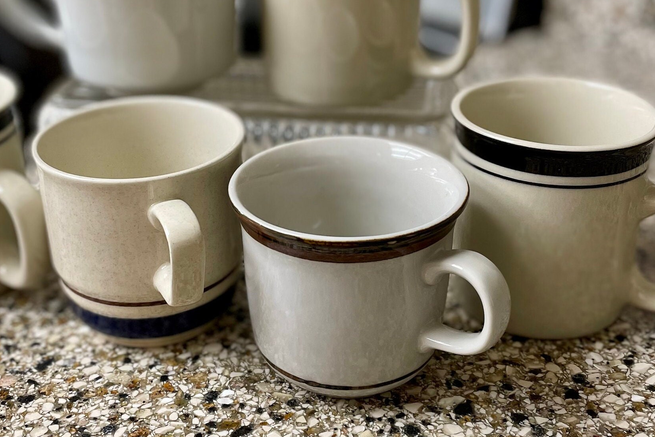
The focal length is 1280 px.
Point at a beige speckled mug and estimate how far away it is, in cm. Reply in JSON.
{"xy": [142, 215], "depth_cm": 49.0}
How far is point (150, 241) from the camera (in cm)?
49.6
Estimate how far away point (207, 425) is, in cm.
48.2
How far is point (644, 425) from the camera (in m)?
0.47
